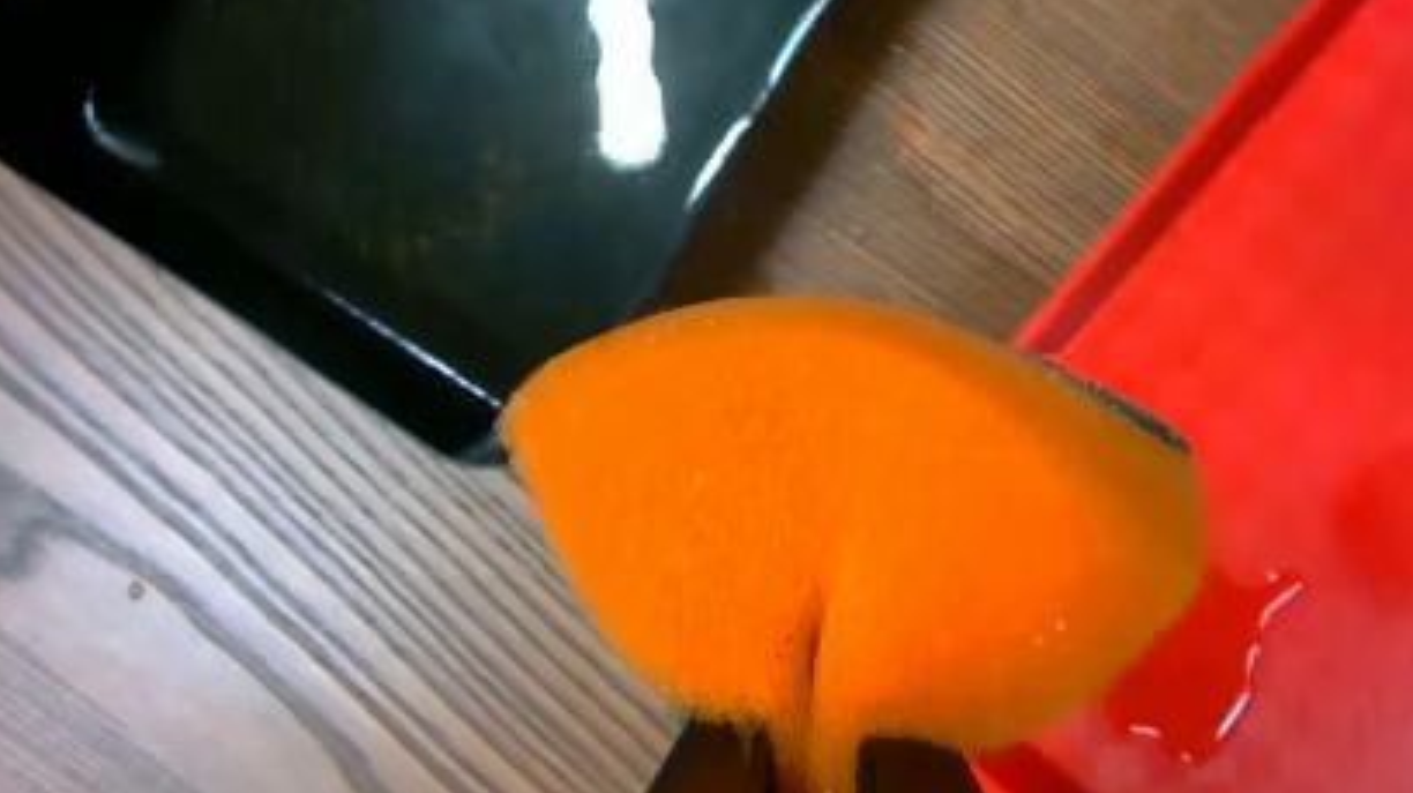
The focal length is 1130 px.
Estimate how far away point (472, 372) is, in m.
0.315
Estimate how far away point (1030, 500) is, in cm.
8.5
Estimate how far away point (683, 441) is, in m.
0.088
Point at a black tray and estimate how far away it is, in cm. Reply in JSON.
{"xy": [393, 105], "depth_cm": 31.5}
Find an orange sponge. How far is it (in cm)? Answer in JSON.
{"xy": [877, 535], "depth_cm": 8.3}
